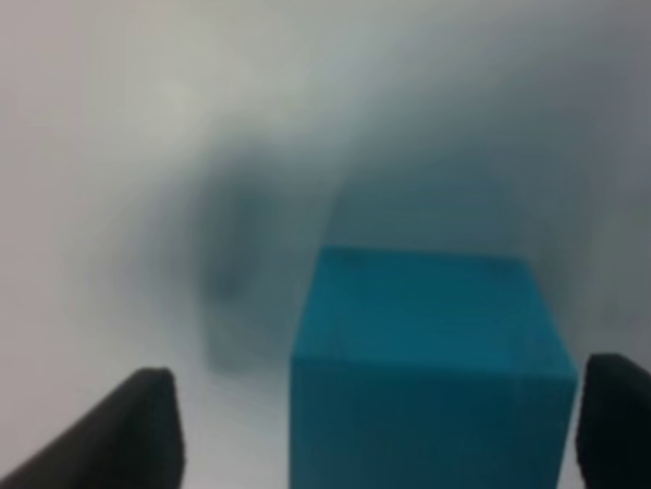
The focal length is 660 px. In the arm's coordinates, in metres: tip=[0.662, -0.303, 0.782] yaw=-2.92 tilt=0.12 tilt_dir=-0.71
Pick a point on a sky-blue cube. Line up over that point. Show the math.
Sky-blue cube: pixel (430, 364)
Spot straight below the gripper: (364, 393)
Gap right in the picture ≈ 0.009 m
Gap up in the picture ≈ 0.017 m
Picture right, in the arm's axes = (cos(yaw), sin(yaw)) = (cos(-2.92), sin(-2.92)) = (-0.976, -0.220)
Picture up, in the arm's axes = (-sin(yaw), cos(yaw)) = (0.220, -0.976)
Move = gap right × picture right + gap up × picture up = 0.009 × (-0.976, -0.220) + 0.017 × (0.220, -0.976) = (-0.005, -0.019) m
Goal = tip + move = (0.662, -0.303) + (-0.005, -0.019) = (0.657, -0.322) m
Length of the move = √((-0.005)² + (-0.019)²) = 0.01965 m
Lined up already (within 0.02 m)? 0.01965 < 0.02, so yes
